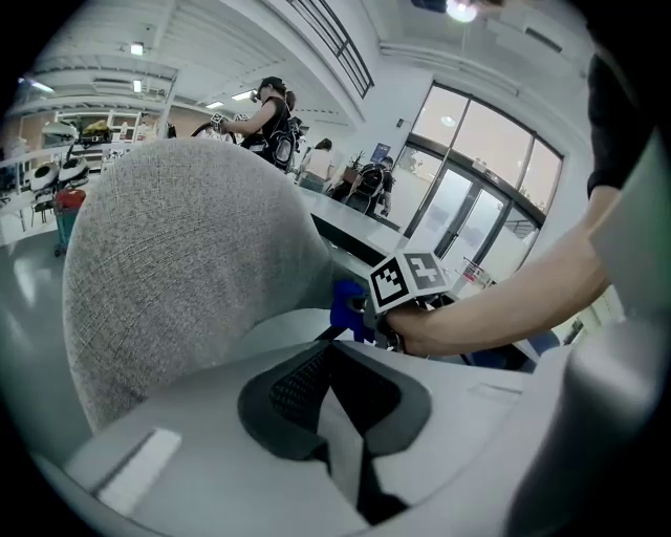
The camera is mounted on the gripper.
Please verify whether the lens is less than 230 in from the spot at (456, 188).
yes

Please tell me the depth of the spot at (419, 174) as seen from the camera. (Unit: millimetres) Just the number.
2861

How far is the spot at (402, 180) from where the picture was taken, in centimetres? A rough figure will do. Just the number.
305

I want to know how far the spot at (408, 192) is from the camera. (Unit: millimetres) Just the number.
3043

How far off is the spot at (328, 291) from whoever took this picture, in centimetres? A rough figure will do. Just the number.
36

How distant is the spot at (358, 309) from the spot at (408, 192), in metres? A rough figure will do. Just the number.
3.62

